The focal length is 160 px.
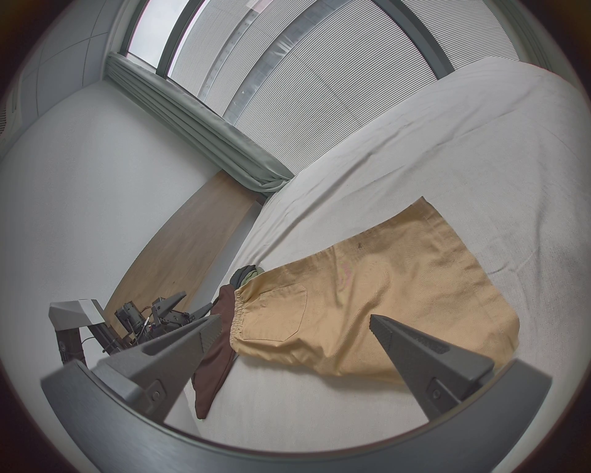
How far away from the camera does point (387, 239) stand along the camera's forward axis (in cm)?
24.1

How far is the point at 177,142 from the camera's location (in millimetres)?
1021

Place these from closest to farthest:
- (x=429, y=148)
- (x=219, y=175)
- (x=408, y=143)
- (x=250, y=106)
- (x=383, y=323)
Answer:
1. (x=383, y=323)
2. (x=429, y=148)
3. (x=408, y=143)
4. (x=250, y=106)
5. (x=219, y=175)

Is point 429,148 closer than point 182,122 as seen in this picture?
Yes

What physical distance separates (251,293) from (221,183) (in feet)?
3.545

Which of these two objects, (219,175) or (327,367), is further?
(219,175)

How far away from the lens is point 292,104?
86.9 cm

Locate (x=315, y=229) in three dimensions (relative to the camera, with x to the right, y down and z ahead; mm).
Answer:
(58, -21, 453)

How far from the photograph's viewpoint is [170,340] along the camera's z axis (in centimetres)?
5.0

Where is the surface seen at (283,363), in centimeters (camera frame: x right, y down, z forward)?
(-2.0, 21.4, 22.7)

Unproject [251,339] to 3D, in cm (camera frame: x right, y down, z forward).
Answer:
(-8.4, 20.0, 27.3)

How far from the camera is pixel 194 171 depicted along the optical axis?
1.063 m

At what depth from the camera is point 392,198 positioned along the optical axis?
291 mm

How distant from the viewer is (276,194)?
1226 mm

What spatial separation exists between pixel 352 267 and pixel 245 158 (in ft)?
3.886

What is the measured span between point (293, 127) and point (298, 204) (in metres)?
0.697

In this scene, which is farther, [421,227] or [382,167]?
[382,167]

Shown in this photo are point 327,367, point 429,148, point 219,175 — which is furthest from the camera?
point 219,175

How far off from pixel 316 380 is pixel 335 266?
0.622ft

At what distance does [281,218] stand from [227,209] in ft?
1.927

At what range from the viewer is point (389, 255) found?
8.69 inches

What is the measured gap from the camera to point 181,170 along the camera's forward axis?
99.4 centimetres

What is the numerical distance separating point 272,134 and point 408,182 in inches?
42.73
